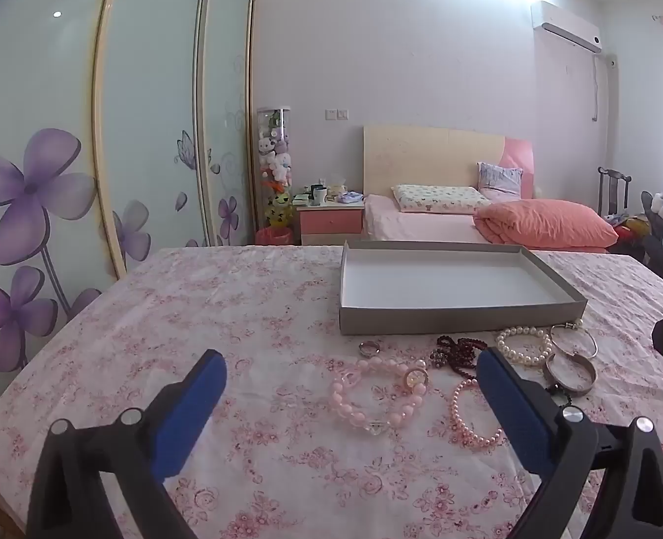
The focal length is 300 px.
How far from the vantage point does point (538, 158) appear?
2.10 metres

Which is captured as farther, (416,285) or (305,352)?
(416,285)

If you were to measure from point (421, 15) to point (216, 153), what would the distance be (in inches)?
75.64

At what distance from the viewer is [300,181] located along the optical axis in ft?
7.61

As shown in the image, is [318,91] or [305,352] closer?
[305,352]

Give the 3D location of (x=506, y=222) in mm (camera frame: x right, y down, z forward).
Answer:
(810, -222, 1226)

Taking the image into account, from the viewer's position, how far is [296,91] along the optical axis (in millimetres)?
2026

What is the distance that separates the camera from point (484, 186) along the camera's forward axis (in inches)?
81.79

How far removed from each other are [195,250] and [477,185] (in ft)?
7.39

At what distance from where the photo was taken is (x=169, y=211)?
47.50 inches

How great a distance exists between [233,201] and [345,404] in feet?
6.29

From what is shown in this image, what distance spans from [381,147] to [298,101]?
74.0cm

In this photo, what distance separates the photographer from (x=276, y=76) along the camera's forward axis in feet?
6.49

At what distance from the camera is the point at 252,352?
0.30 m

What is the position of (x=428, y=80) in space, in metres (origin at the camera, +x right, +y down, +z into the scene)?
(0.734, -1.482, 1.937)

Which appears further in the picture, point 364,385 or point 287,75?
point 287,75

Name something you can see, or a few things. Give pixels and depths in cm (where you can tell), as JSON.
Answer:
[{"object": "small pink pearl bracelet", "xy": [473, 415]}, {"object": "dark red bead strand", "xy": [458, 351]}, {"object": "glass wardrobe", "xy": [109, 144]}, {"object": "pink bead watch bracelet", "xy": [379, 398]}, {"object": "empty grey tray", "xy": [458, 319], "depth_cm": 30.1}, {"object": "ring", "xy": [369, 348]}]

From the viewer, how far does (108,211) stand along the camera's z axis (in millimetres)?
736
